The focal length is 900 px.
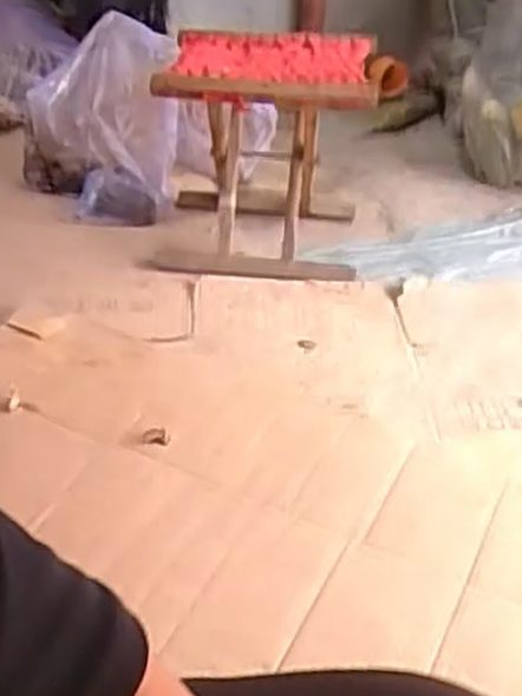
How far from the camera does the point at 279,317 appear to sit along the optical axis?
1432 millimetres

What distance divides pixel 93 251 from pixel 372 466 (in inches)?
28.16

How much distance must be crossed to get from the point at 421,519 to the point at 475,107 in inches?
39.26

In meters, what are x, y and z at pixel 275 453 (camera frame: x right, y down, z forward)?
(0.018, 0.131, 1.123)

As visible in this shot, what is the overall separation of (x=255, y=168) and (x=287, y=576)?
3.332 feet

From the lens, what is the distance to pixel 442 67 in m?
1.99

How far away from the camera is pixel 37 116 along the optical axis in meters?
1.64

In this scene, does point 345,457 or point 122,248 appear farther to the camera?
point 122,248

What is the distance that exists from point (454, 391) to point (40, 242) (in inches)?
31.31

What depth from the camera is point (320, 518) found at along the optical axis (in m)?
1.03

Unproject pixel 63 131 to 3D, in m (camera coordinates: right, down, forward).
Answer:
(-0.366, -0.401, 1.661)

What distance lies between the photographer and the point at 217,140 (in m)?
1.51

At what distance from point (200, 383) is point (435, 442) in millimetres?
328

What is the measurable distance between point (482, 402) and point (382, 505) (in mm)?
283

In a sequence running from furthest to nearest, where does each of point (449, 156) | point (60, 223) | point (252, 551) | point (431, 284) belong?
1. point (449, 156)
2. point (60, 223)
3. point (431, 284)
4. point (252, 551)

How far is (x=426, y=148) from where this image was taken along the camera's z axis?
6.573 feet

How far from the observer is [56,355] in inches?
49.52

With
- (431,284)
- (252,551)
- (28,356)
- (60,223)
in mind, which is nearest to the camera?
(252,551)

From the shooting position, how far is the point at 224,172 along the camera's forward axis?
152.6cm

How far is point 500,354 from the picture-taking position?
1352mm

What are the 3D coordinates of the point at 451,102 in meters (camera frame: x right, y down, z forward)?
(0.414, -0.538, 2.043)

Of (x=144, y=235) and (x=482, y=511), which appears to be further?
(x=144, y=235)

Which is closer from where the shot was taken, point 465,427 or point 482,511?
point 482,511
